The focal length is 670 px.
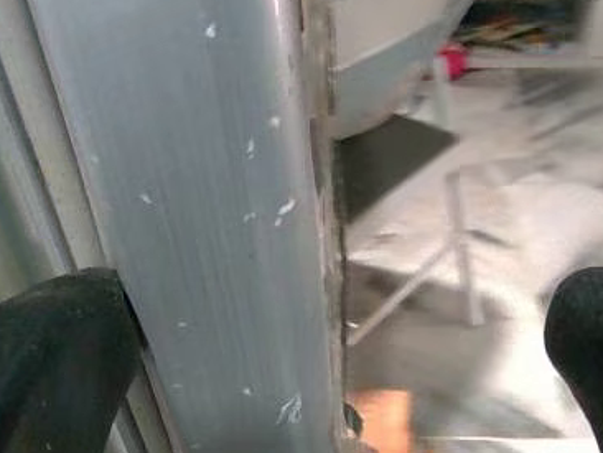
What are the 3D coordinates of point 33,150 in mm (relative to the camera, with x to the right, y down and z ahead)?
(-35, -10, 89)

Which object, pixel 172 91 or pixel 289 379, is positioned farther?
pixel 289 379

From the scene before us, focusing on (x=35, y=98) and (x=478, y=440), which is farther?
(x=478, y=440)

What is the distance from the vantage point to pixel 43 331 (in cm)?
7.5

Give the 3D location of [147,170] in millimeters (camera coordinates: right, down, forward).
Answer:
(-19, -7, 82)

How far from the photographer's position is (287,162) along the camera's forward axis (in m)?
0.081

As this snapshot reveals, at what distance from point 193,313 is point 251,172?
0.96 inches

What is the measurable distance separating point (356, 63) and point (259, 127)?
78.0 centimetres

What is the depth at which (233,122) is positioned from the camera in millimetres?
78

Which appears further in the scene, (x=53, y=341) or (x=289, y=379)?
(x=289, y=379)

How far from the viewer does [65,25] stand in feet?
0.241

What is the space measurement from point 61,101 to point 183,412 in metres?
0.053

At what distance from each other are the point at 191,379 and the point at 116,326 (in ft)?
0.054

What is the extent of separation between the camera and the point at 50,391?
0.071 meters

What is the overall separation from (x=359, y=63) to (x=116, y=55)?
0.792m

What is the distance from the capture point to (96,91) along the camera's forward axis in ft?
0.252

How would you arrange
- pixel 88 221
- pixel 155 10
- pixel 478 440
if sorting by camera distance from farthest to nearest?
pixel 478 440
pixel 88 221
pixel 155 10

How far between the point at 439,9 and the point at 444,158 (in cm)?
20.7

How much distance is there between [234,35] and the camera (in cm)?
7.4

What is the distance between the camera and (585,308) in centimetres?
9.5

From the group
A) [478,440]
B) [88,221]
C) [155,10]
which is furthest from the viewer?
[478,440]

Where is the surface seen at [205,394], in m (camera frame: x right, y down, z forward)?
(-0.015, 0.026, 0.103)

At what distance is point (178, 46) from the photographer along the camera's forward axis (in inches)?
2.93
